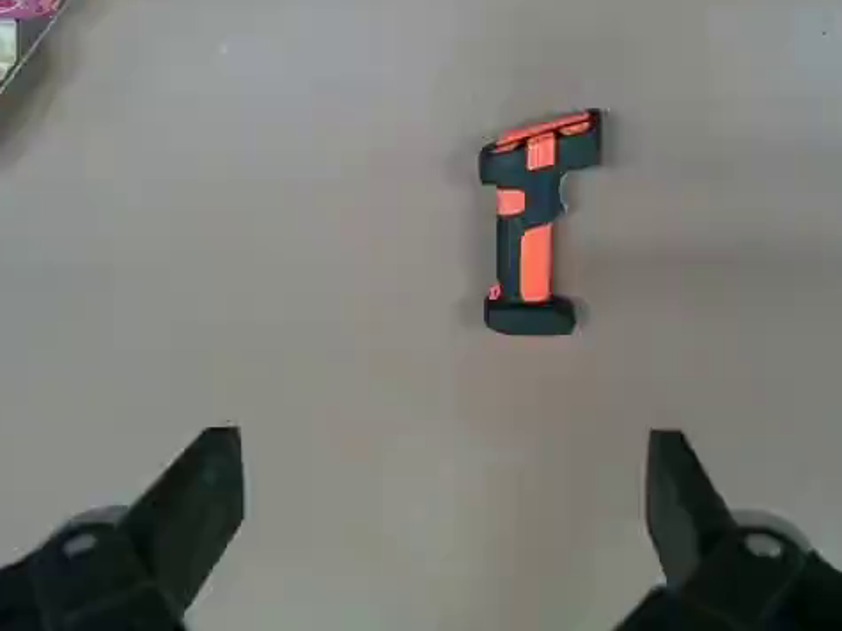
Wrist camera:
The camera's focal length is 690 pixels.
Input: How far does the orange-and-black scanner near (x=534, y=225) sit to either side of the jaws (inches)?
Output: 1.6 inches right
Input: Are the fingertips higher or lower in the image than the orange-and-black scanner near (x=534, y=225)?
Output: lower
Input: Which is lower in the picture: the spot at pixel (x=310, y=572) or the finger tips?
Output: the spot at pixel (x=310, y=572)
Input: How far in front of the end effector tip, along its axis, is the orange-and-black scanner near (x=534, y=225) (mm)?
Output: 415 millimetres
